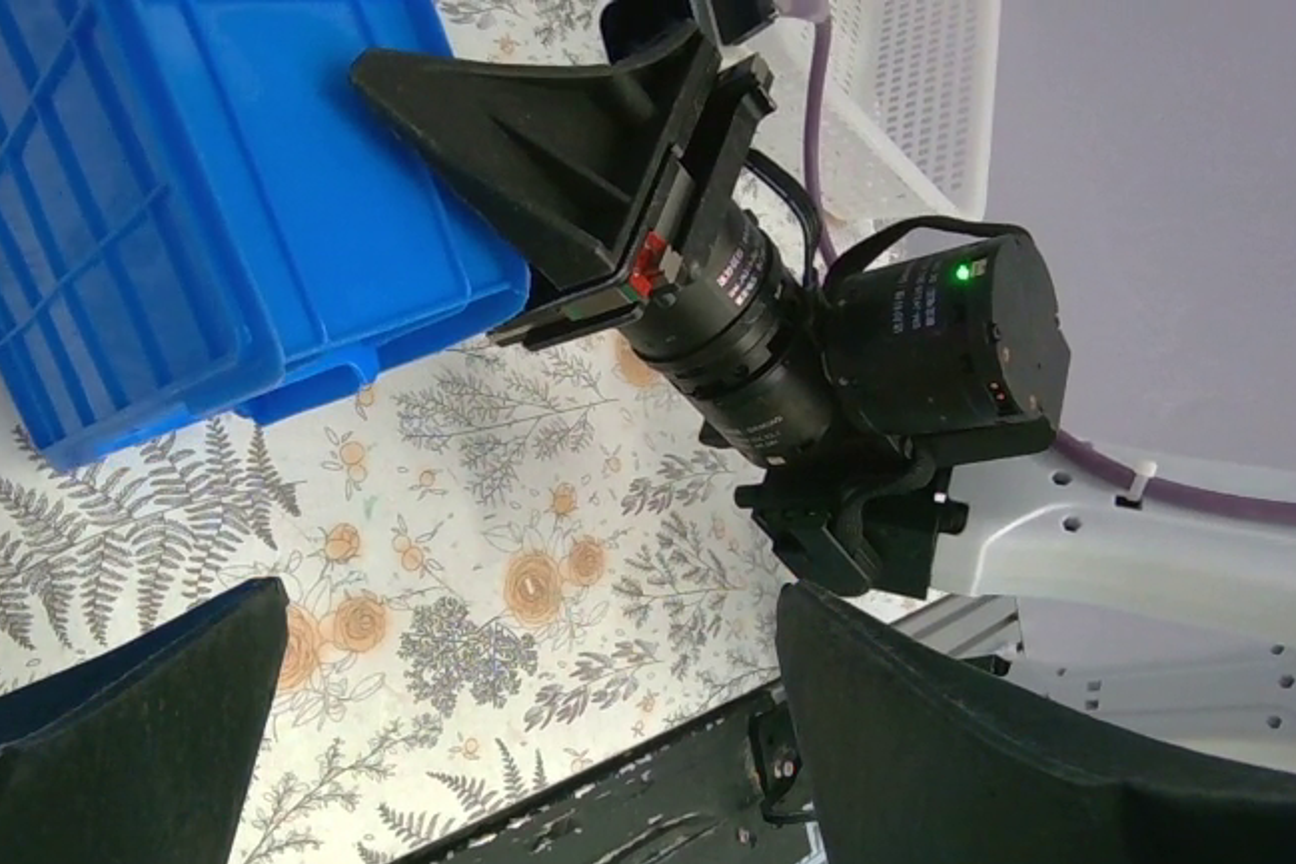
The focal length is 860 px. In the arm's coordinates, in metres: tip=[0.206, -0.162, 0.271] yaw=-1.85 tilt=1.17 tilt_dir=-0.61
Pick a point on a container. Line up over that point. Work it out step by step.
Container: at (214, 254)
Going straight down, the gripper lands at: (156, 622)
Offset right in the image ~ -0.042 m (measured parallel to the ground, though from here the point appears right of the landing spot)
Offset up in the image ~ 0.074 m
Image right, in the arm's axes = (cos(yaw), sin(yaw)) = (cos(-1.85), sin(-1.85)) = (-0.276, -0.961)
Image up, in the arm's axes = (-sin(yaw), cos(yaw)) = (0.961, -0.276)
Move = offset right * image right + offset up * image up = -0.042 * (-0.276, -0.961) + 0.074 * (0.961, -0.276) = (0.083, 0.020) m
Goal = tip + move = (0.206, -0.162) + (0.083, 0.020) = (0.289, -0.142) m
Length of the move = sqrt(0.083**2 + 0.020**2) = 0.085 m
Lined up to begin with (within 0.02 m)? 0.085 >= 0.02, so no
